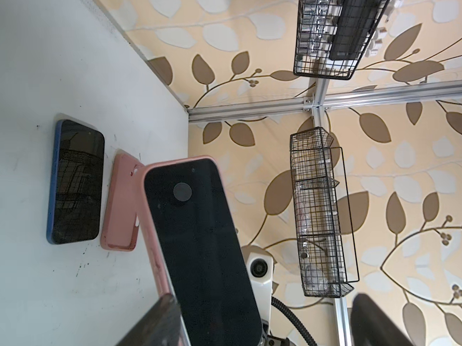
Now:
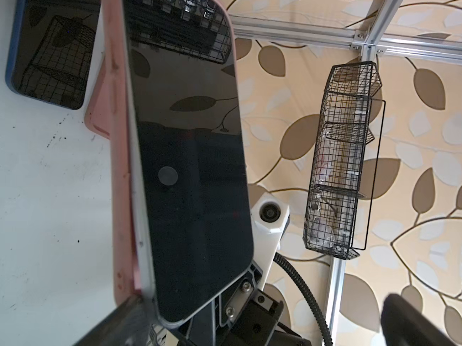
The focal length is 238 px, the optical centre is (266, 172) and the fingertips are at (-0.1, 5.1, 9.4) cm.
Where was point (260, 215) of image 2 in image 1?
[251, 272]
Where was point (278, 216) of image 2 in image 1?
[266, 269]
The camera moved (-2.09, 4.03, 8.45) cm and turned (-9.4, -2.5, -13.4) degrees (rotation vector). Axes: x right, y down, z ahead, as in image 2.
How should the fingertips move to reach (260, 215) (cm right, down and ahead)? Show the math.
Same point in image 1: (251, 272)
Lens distortion: small, but non-square pixels can throw off triangulation
Estimated depth: about 24.1 cm
Right of the camera: about -0.6 cm
Down from the camera: about 4.1 cm
Offset = (right, down, depth) - fingertips = (-0.6, 4.1, 24.1) - (-0.1, 5.1, 9.4) = (-0.5, -1.0, 14.7) cm
Would the fingertips close on that exact spot? no
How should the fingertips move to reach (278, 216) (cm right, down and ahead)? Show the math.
Same point in image 1: (266, 269)
Lens distortion: small, but non-square pixels can throw off triangulation
Estimated depth: about 24.0 cm
Right of the camera: about 1.2 cm
Down from the camera: about 4.1 cm
Offset = (right, down, depth) - fingertips = (1.2, 4.1, 24.0) - (-0.1, 5.1, 9.4) = (1.3, -1.0, 14.6) cm
Would the fingertips close on that exact spot? no
